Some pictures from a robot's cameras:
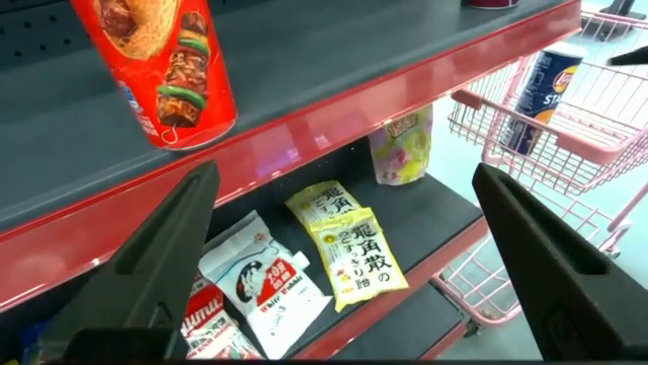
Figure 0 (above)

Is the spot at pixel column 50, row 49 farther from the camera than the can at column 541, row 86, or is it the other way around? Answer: the can at column 541, row 86
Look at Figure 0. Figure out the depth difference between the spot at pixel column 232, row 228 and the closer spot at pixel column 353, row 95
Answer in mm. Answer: ~395mm
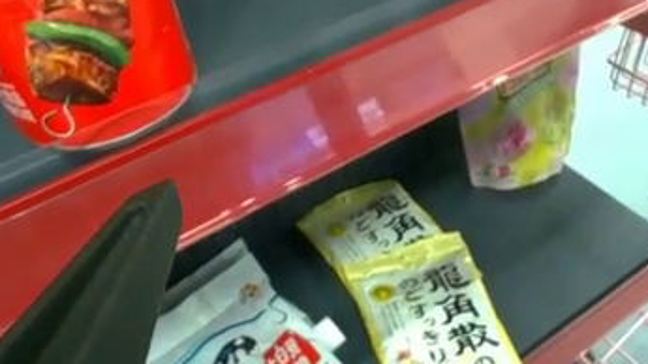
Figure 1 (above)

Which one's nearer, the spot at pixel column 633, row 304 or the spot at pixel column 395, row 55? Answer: the spot at pixel column 395, row 55
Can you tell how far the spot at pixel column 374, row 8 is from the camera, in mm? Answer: ~256mm
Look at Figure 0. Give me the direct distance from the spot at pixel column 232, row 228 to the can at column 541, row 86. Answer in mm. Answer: ~639mm
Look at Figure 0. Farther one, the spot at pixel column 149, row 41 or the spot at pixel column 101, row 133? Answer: the spot at pixel column 101, row 133
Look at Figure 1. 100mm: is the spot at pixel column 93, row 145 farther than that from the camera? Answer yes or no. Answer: yes
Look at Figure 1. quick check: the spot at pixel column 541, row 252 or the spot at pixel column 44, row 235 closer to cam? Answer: the spot at pixel column 44, row 235
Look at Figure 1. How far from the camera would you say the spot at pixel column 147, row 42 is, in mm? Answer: ~204mm
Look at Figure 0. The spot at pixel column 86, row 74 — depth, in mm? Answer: ~349mm
